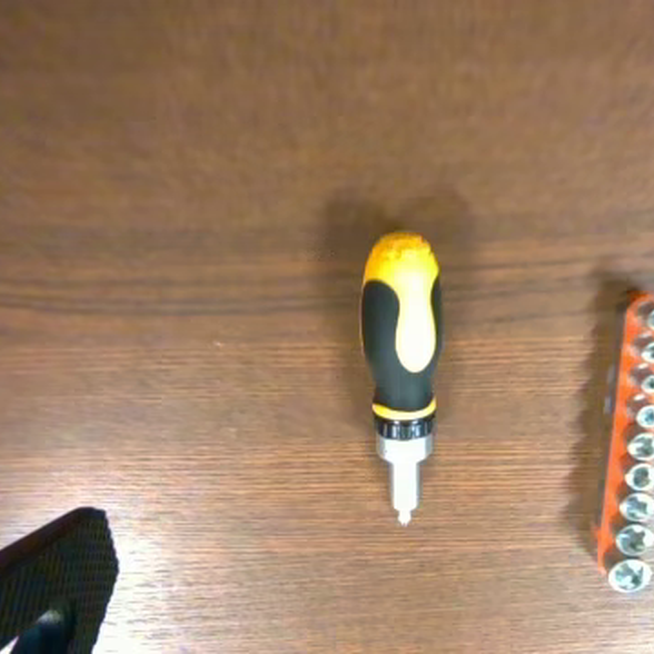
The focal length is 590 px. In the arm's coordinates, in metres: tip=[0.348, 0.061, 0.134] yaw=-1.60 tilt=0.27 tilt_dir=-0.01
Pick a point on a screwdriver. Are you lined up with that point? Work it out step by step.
Screwdriver: pixel (400, 280)
Going straight down, the gripper lands at: (394, 363)
Offset right in the image ≈ 0.002 m
Offset up in the image ≈ 0.029 m
Image right, in the arm's axes = (cos(yaw), sin(yaw)) = (cos(-1.60), sin(-1.60)) = (-0.029, -1.000)
Image up, in the arm's axes = (-sin(yaw), cos(yaw)) = (1.000, -0.029)
Move = offset right × image right + offset up × image up = 0.002 × (-0.029, -1.000) + 0.029 × (1.000, -0.029) = (0.029, -0.003) m
Goal = tip + move = (0.348, 0.061) + (0.029, -0.003) = (0.377, 0.058) m
Length of the move = √(0.029² + (-0.003)²) = 0.029 m
Lined up (within 0.02 m)? 0.029 ≥ 0.02, so no
